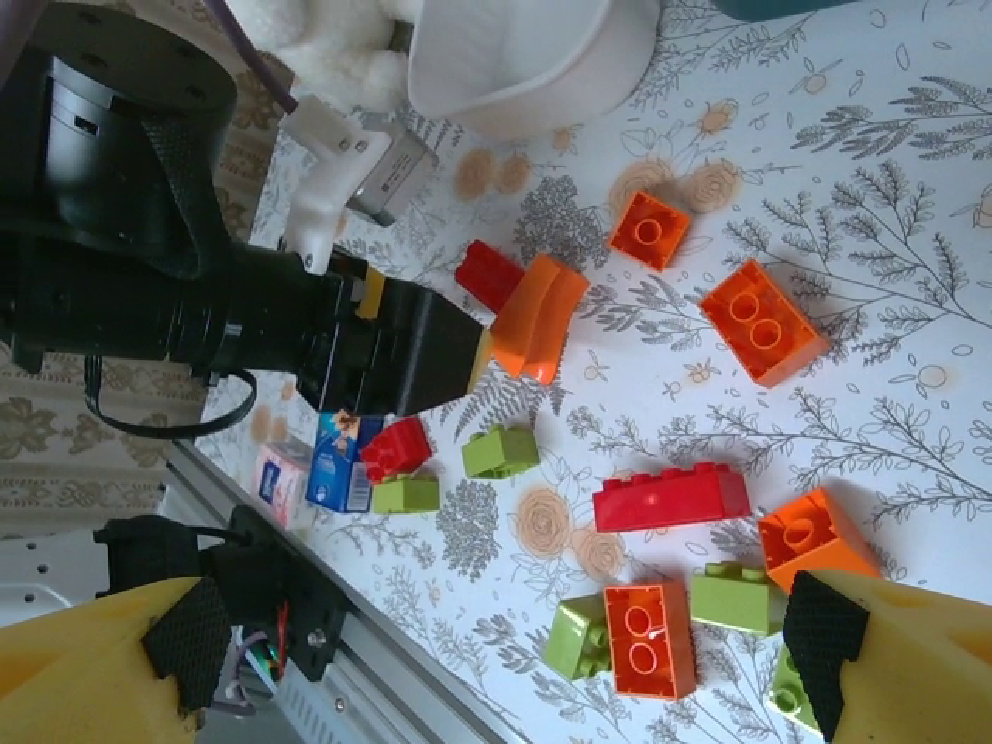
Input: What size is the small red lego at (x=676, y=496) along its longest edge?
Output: 6.9 cm
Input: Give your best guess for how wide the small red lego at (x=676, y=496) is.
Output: 2.4 cm
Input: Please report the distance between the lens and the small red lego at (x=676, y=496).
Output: 26.2 cm
